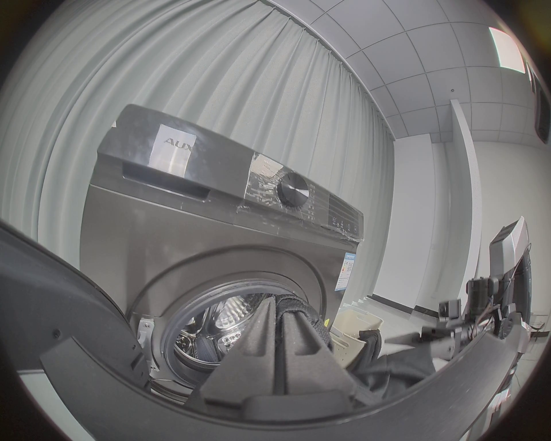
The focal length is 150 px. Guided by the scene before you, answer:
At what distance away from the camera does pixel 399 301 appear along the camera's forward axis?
1.634 m

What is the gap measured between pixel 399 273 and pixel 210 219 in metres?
2.649

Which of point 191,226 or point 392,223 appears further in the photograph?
point 392,223

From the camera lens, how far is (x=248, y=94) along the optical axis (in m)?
0.737

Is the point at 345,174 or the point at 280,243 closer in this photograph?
the point at 280,243

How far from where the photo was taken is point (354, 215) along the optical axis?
0.384 meters

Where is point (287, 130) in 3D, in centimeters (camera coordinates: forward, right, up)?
(90.4, 8.4, 59.6)

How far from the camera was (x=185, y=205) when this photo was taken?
0.578 feet

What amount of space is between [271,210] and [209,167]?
4.37 inches

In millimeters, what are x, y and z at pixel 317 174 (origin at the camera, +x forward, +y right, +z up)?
(1081, 322, 344)

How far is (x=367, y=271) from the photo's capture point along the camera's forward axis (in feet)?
5.749

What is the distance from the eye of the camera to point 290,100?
0.904 metres

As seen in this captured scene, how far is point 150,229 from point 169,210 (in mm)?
35

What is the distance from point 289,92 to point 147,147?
1177 mm

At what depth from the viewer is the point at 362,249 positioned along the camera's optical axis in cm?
158.0

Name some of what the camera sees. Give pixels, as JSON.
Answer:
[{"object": "garment", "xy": [396, 368]}]

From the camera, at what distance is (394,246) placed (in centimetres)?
193.8

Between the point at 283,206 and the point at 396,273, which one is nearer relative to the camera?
the point at 283,206
